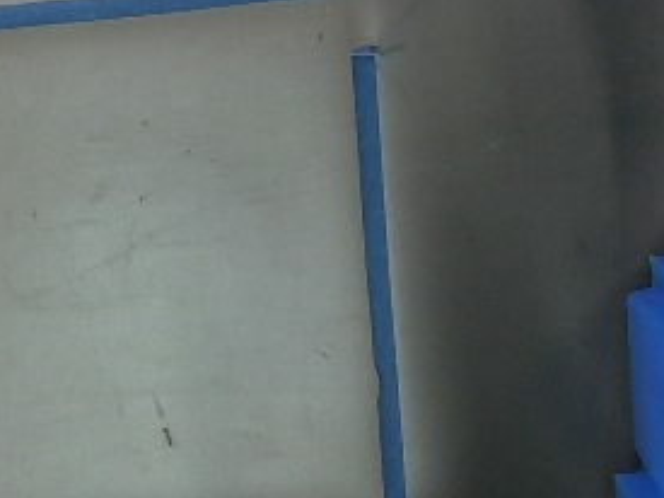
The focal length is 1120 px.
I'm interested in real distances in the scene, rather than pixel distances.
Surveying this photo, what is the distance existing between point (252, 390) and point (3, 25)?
199 mm

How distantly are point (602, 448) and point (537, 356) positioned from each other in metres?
0.052

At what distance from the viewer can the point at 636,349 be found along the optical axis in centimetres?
49.3

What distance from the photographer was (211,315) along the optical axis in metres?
0.510

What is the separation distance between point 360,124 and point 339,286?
7.3 centimetres

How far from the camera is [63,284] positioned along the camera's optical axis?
1.673ft

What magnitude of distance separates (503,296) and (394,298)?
48mm

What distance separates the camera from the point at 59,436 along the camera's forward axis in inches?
20.59

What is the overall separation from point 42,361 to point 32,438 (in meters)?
0.039

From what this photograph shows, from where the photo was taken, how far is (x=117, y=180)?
0.500 metres

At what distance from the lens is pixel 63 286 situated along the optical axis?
0.510 m

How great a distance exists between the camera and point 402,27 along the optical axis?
1.587ft

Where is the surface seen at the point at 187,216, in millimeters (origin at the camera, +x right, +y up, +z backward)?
(-65, 15, -502)

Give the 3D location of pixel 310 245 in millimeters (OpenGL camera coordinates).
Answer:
(-10, 2, -502)

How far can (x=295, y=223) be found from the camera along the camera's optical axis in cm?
50.0

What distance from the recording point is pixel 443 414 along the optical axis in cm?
51.4

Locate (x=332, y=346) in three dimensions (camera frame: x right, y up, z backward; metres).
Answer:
(0.000, -0.045, -0.510)

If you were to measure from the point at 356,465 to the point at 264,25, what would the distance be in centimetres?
20.4
